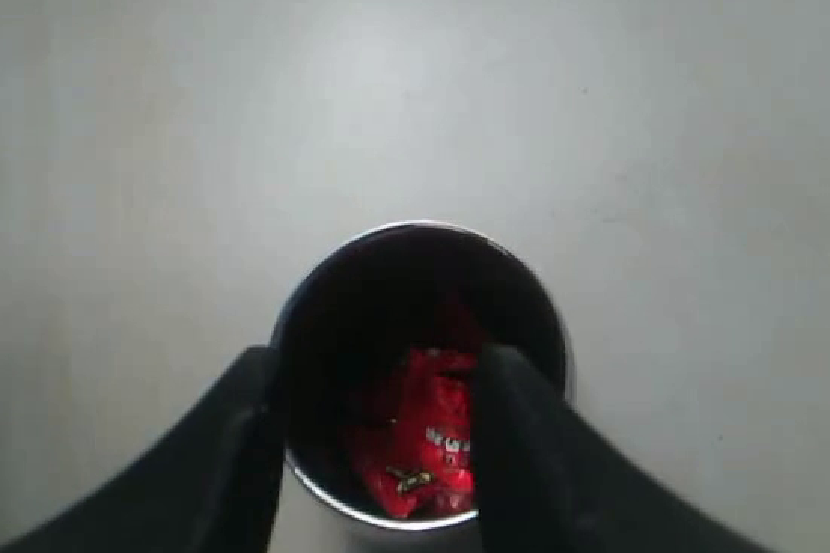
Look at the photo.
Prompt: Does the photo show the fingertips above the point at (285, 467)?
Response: Yes.

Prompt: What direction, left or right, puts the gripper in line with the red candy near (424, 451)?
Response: Right.

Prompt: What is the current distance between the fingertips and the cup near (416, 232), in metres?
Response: 0.062 metres.

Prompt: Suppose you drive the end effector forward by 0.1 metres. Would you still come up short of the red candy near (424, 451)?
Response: No.

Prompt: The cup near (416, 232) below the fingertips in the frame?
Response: No.

